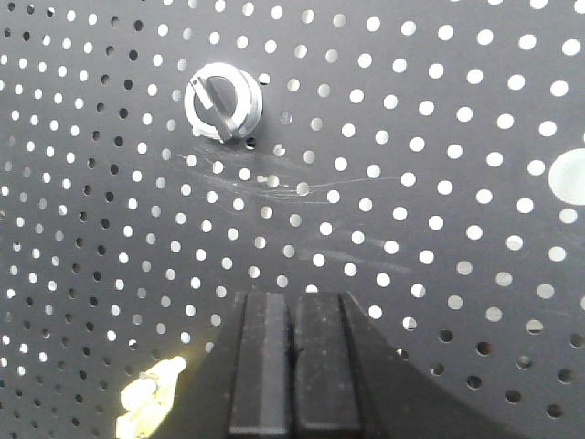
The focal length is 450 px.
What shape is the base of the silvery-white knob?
The base of the knob is round.
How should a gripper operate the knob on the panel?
Grip its raised bar and twist gently.
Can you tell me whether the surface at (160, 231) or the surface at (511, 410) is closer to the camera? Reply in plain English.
The surface at (511, 410) sits closer.
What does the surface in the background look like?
It is a dark panel covered with rows of small holes.
